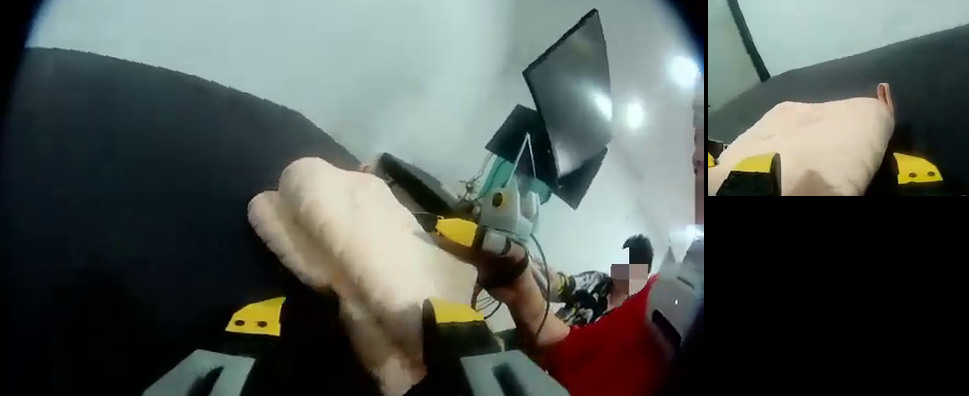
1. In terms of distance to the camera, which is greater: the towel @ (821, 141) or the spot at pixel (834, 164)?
The towel @ (821, 141).
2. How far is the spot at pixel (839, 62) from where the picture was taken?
About 659 mm.
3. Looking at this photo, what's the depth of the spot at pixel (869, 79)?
About 390 mm.
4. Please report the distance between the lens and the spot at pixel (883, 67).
About 421 mm.
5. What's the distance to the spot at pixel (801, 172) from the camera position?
About 119 mm.
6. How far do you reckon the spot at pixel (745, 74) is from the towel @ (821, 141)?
About 1068 mm.
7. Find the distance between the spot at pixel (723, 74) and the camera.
About 930 mm.
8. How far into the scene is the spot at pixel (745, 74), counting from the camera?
About 1044 mm.
